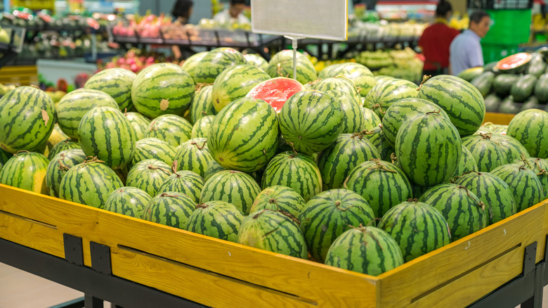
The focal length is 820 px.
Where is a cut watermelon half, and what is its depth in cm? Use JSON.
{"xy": [276, 91], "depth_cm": 323.3}
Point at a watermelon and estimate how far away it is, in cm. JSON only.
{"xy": [364, 251], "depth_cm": 235.8}
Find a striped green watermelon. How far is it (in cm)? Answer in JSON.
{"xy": [332, 219], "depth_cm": 254.5}
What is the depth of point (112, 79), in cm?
373.5
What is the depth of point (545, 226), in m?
2.92
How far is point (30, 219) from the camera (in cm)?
309.0
